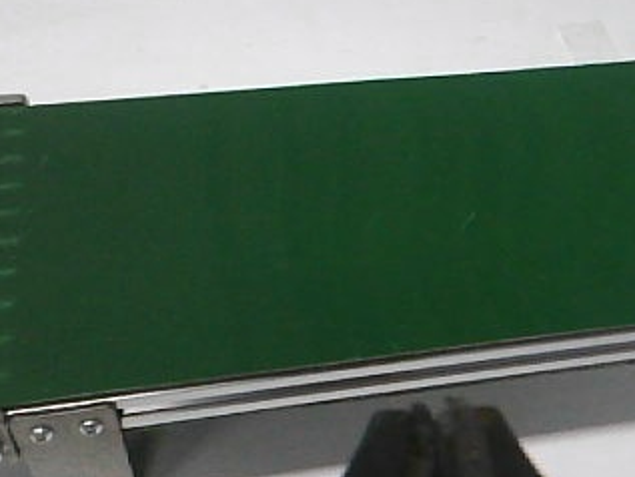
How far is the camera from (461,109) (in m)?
0.431

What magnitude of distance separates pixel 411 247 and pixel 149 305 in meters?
0.100

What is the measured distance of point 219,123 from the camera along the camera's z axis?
0.424 metres

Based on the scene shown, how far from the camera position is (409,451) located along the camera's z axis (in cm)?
10.4

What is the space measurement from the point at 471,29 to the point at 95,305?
0.316 m

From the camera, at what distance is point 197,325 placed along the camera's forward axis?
355 millimetres

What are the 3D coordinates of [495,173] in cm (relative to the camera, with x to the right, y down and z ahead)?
(7.4, -2.7, 40.5)

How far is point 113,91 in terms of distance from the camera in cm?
54.1

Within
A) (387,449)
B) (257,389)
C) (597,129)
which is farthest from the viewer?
(597,129)

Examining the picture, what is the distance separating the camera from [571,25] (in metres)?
0.587

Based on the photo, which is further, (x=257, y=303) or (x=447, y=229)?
(x=447, y=229)

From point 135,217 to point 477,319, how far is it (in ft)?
0.452

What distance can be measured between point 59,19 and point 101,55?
0.133 ft

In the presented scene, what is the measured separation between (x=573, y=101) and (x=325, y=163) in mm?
119

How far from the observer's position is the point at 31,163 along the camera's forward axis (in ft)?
1.342

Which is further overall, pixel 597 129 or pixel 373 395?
pixel 597 129

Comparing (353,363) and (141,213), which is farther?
(141,213)

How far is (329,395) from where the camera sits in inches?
13.83

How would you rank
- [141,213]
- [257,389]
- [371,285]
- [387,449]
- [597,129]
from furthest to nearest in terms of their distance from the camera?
[597,129] → [141,213] → [371,285] → [257,389] → [387,449]

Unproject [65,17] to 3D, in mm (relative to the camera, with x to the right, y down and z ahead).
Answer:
(-141, -125, 581)

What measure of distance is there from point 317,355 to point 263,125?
121 mm

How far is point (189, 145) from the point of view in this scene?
416 mm

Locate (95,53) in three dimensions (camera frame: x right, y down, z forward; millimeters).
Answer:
(-121, -102, 561)
